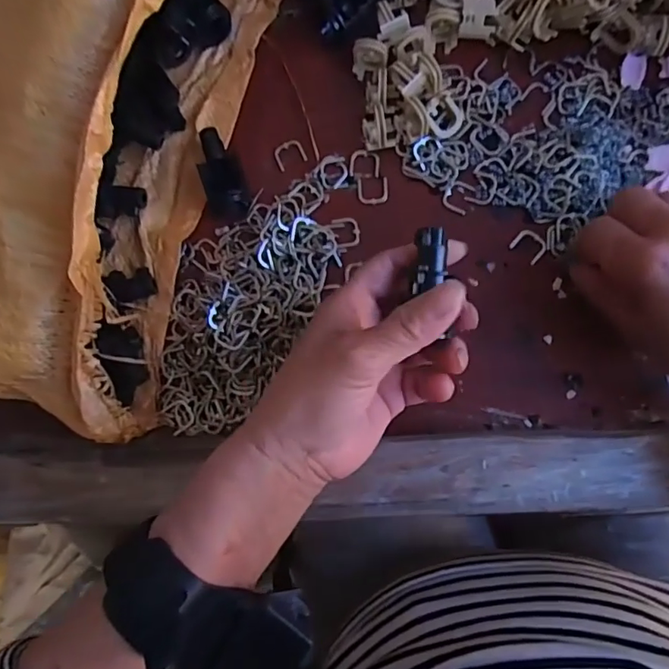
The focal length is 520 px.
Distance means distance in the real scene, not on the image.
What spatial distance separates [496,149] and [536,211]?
0.047 m

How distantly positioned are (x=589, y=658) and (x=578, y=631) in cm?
1.6

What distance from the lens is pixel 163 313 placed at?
322 mm

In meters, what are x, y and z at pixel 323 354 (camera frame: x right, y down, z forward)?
(-0.005, 0.008, 0.218)

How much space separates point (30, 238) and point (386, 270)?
0.191m

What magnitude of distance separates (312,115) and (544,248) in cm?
16.8

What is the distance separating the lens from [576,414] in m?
0.298

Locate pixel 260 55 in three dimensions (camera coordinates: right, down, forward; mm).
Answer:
(-49, -183, 341)

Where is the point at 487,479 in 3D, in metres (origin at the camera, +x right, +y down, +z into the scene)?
(0.084, 0.080, 0.285)

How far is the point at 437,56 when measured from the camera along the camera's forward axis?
330mm

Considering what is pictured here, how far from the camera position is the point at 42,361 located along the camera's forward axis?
282 millimetres

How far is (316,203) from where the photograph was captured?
32.8cm

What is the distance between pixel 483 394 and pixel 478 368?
16 millimetres

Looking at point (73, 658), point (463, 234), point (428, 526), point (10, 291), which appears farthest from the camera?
point (428, 526)

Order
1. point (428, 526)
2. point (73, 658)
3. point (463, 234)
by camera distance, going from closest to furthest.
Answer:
point (73, 658) → point (463, 234) → point (428, 526)

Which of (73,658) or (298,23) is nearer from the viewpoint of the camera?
(73,658)

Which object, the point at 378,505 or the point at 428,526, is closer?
the point at 378,505

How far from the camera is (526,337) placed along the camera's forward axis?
1.015 ft

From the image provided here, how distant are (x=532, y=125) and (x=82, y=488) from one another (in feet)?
1.130

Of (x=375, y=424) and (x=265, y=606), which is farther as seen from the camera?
(x=375, y=424)

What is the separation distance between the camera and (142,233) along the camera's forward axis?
0.327m

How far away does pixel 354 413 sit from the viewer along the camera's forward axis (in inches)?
8.55

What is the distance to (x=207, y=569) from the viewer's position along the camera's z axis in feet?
0.710
